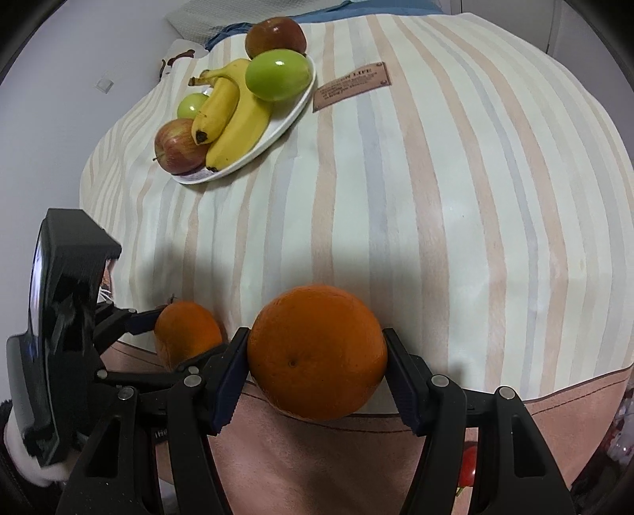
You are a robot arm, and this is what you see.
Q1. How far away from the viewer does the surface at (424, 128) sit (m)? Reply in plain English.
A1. Measured from the camera, the surface at (424, 128) is 0.130 m away.

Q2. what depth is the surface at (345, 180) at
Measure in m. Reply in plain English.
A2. The distance between the lens and the surface at (345, 180) is 0.151 m.

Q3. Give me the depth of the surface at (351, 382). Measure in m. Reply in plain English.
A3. From the viewpoint of this photo, the surface at (351, 382) is 0.080 m away.

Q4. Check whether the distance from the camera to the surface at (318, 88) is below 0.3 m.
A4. Yes.

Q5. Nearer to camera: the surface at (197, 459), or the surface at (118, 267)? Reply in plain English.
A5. Of the surface at (197, 459) and the surface at (118, 267), the one in front from the camera's view is the surface at (197, 459).

